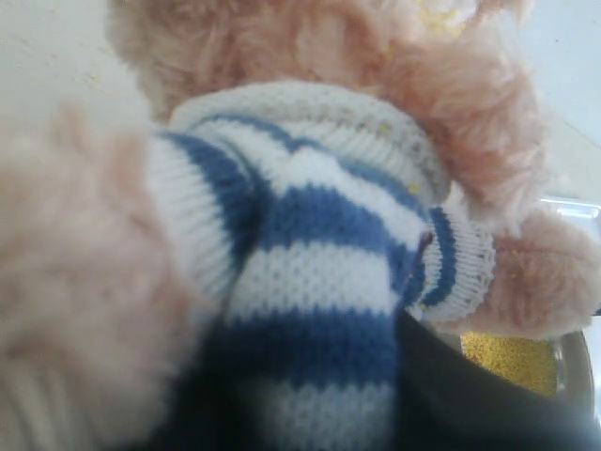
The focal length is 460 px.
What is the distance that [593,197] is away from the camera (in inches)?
23.60

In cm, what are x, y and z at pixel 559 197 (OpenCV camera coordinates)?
(30.2, -0.8, 54.1)

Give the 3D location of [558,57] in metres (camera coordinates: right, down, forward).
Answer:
(0.292, -0.165, 0.526)

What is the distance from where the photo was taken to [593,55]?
1.688 feet

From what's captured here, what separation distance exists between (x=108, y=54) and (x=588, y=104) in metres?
0.56

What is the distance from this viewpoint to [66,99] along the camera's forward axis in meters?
0.25

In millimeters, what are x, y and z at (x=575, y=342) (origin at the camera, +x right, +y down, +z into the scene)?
(189, 94, 319)

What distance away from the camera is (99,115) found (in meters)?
0.26

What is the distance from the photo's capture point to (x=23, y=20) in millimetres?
253

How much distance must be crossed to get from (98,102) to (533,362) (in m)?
0.32

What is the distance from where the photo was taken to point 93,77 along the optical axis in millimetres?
264

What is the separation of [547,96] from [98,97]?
535 millimetres

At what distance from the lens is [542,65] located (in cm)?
53.9

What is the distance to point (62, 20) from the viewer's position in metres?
0.27

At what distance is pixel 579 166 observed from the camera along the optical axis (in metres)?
0.60
